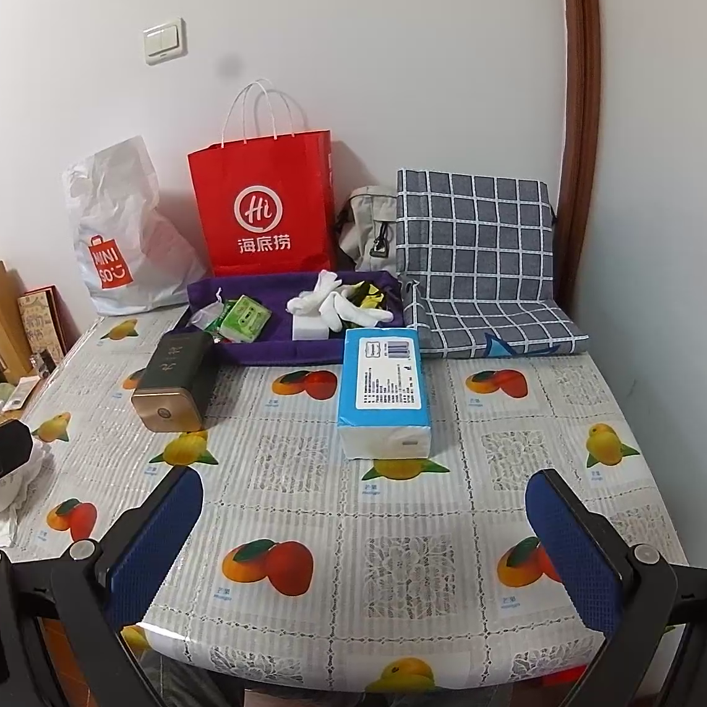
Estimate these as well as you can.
At a 4 cm opening, is the blue tissue box at (382, 409) too wide for the gripper fingers? (yes/no)

Yes

To get to the purple cloth at (272, 348), does the red paper bag at (262, 192) need to travel up or down in the frame?

down

Taking the purple cloth at (272, 348) as reference, does the blue tissue box at (382, 409) lie to the right or left of it in the picture?

right

If someone slid the red paper bag at (262, 192) over to the blue tissue box at (382, 409), would it travel up or down in the frame?

down

Taking the blue tissue box at (382, 409) as the reference point, is the red paper bag at (262, 192) to the right or to the left in the picture?

left

Okay, so there's the blue tissue box at (382, 409). Is the red paper bag at (262, 192) farther from the camera than that, or closer?

farther

